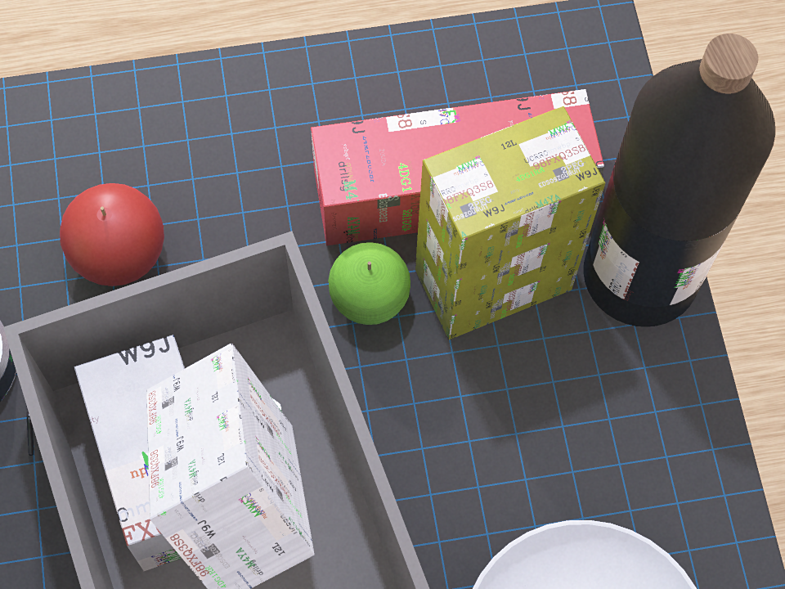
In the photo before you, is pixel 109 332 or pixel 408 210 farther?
pixel 408 210

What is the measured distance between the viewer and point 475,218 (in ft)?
3.149

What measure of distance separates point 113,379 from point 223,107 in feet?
0.896

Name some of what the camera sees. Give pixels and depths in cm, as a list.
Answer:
- bottle (679, 183): 91.6 cm

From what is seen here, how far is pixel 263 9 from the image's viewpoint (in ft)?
6.353

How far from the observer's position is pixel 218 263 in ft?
3.322

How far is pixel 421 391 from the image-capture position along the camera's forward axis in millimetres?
1107

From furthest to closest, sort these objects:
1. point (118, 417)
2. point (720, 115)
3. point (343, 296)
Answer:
point (343, 296), point (118, 417), point (720, 115)

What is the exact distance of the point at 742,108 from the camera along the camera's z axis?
0.881m

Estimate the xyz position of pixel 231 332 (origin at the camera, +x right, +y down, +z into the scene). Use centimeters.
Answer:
(-11.9, 2.8, 111.9)

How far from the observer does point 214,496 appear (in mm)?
846

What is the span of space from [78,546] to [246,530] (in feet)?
0.453

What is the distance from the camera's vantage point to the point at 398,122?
1112 millimetres

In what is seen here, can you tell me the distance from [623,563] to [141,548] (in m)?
0.328

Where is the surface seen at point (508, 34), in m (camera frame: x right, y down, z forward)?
(0.093, -0.209, 1.222)

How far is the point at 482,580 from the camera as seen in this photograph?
3.333 feet

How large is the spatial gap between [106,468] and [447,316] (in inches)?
10.44
